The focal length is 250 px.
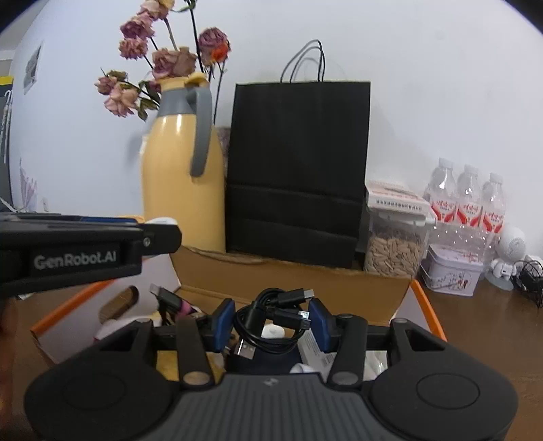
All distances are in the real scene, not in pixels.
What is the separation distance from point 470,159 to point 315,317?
0.521 m

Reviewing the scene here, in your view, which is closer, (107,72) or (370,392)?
(370,392)

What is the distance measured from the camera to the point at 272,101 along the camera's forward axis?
1.311ft

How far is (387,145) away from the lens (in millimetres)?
444

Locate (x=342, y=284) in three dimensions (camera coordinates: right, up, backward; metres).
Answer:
(0.082, -0.047, -0.286)

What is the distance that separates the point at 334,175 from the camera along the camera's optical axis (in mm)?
394

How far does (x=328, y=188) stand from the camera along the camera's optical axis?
0.405 meters

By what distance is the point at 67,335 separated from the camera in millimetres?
165

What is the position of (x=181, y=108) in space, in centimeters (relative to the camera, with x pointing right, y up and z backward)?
(-13.5, 20.3, -31.8)

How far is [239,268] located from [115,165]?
2.326ft

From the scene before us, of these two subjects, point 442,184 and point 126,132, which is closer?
point 442,184

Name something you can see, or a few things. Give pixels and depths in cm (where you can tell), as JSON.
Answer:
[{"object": "box", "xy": [421, 299], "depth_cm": 22.6}, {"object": "coiled cable", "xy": [272, 322]}]

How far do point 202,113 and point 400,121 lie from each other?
382 millimetres

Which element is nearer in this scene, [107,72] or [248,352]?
[248,352]

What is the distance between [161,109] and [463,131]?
22.47 inches

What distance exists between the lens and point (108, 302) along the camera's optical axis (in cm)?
22.4

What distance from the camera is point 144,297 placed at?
0.913 feet

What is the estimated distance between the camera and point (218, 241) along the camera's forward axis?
411 mm
